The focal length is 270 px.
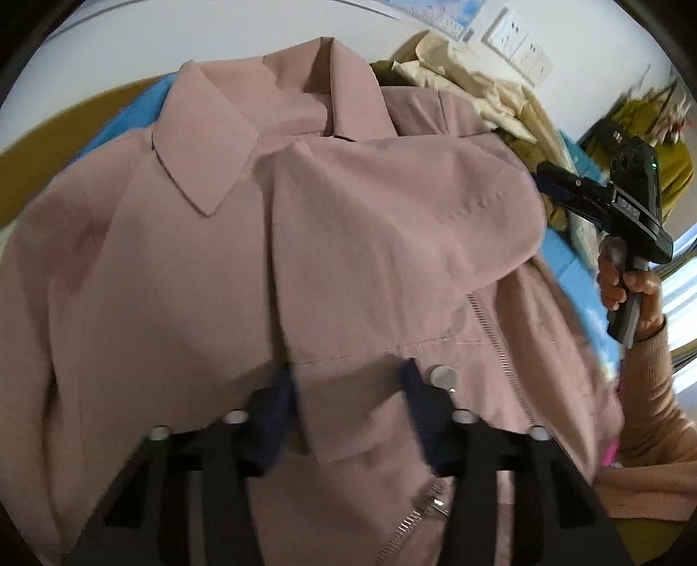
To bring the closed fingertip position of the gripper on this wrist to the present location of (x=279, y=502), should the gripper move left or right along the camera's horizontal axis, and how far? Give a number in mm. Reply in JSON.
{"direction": "left", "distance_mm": 31}

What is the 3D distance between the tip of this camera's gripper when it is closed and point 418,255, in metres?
0.07

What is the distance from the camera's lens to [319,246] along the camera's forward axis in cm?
12.8

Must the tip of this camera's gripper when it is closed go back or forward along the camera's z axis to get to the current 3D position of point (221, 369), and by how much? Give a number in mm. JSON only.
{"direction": "back", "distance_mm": 20}

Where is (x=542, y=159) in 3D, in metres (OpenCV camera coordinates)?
(0.275, -0.199, 0.266)

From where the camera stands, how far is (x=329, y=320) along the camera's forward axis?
12.0 centimetres

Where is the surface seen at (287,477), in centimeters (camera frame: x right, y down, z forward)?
(-2.7, 8.1, 9.9)

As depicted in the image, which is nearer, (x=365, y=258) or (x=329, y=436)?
(x=329, y=436)

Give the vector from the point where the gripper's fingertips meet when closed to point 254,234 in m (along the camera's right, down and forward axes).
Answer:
(-0.052, -0.071, 0.008)

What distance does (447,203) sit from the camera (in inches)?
6.25

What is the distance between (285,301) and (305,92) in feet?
0.66

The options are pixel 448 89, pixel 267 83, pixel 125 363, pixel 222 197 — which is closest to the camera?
pixel 125 363

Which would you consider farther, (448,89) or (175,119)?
(448,89)

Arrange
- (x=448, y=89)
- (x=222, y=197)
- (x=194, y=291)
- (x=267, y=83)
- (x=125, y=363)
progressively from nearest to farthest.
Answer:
1. (x=125, y=363)
2. (x=194, y=291)
3. (x=222, y=197)
4. (x=267, y=83)
5. (x=448, y=89)

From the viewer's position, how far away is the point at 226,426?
7.2 centimetres

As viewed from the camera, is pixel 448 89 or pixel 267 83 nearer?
pixel 267 83

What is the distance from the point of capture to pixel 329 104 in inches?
7.26

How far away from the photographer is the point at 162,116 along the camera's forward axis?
4.51 inches

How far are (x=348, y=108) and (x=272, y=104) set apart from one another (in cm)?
6.4

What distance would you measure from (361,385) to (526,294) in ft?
0.52

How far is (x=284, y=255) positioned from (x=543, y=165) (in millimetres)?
267

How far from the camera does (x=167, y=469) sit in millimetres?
51

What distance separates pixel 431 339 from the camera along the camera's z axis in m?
0.13

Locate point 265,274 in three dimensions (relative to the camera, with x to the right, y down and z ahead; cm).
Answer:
(-4.3, -1.3, 13.4)

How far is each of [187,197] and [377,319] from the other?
0.13 metres

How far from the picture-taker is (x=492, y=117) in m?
0.23

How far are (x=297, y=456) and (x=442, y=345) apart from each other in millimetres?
90
